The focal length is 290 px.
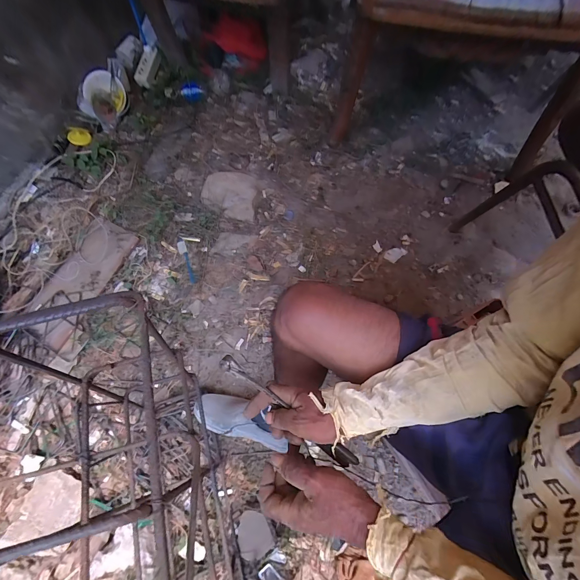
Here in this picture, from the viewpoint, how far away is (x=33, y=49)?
0.989 m

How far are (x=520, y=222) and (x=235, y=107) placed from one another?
1060 millimetres

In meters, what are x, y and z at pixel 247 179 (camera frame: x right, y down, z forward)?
(-0.143, -0.373, 0.982)

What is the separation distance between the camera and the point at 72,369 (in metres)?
0.850

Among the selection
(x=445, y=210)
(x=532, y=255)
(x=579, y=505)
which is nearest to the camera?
(x=579, y=505)

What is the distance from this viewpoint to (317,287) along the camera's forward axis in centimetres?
43.2

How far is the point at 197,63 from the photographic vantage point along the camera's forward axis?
1.170 metres

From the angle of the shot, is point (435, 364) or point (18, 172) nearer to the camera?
point (435, 364)

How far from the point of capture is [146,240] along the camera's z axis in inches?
37.49

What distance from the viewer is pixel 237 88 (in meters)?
1.120

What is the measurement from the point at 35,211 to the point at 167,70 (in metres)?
0.715

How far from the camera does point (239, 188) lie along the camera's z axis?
37.36 inches

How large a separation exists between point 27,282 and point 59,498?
62.3 centimetres

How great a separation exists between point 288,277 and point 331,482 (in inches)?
24.54

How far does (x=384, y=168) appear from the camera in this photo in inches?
39.49

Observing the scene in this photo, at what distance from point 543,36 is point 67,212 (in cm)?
142.2

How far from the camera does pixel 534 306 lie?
11.55 inches

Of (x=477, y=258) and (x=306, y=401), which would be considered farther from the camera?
(x=477, y=258)

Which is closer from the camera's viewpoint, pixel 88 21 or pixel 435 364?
pixel 435 364

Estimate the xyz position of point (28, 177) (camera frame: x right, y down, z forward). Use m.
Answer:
(-0.962, -0.415, 1.075)

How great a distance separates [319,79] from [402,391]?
1.250 metres

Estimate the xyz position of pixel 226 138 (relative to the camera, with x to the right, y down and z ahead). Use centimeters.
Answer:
(-23.1, -55.7, 107.3)

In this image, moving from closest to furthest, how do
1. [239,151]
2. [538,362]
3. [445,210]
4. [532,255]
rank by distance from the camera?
[538,362] → [532,255] → [445,210] → [239,151]
